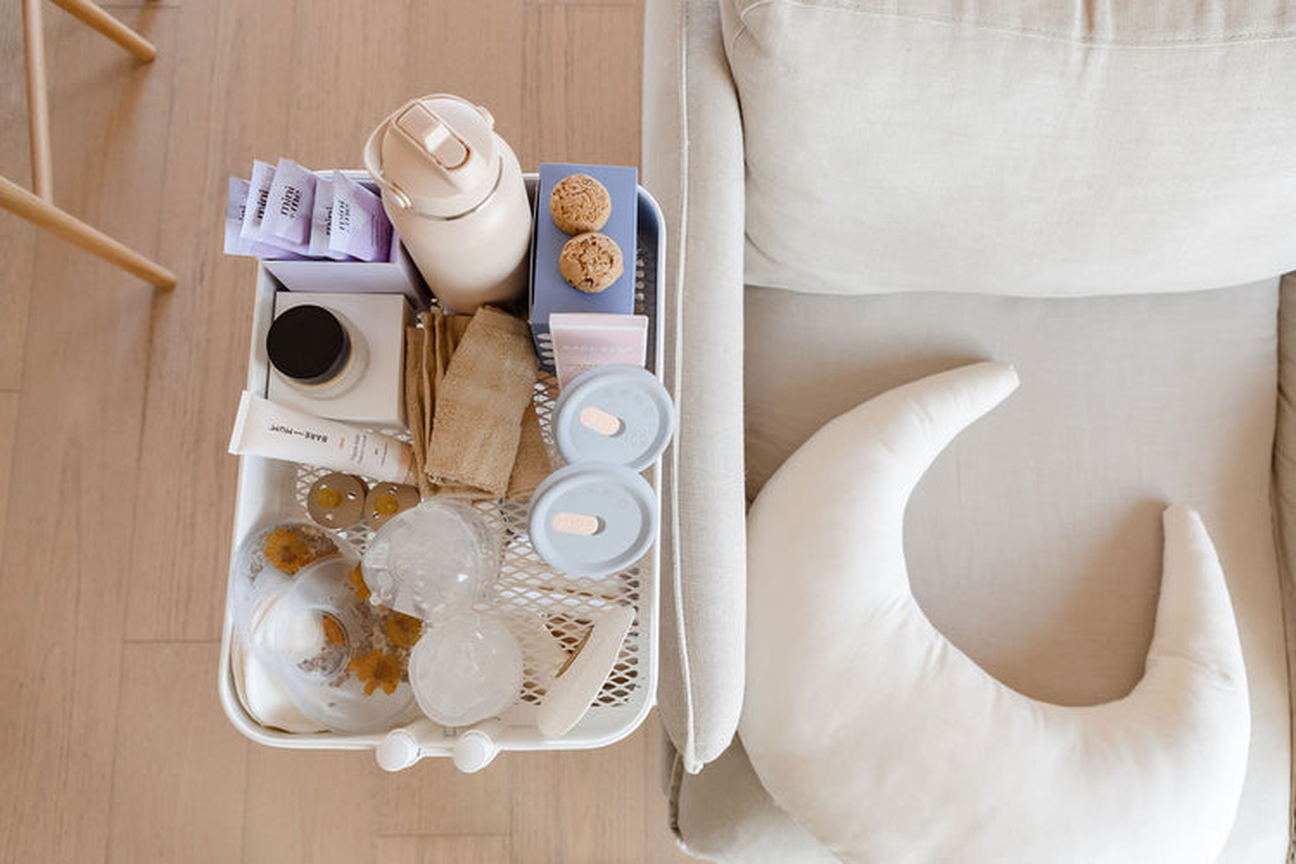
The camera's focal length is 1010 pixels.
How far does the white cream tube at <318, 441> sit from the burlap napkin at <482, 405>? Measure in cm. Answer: 12.8 centimetres.
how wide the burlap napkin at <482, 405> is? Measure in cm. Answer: 7.0 centimetres.
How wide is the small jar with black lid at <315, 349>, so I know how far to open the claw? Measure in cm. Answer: 6.4 centimetres.
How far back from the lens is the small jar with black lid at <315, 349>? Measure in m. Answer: 0.775 metres.
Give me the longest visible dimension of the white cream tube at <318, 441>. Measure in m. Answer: 0.142 metres.
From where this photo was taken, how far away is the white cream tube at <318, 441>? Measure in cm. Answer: 78.0 centimetres.
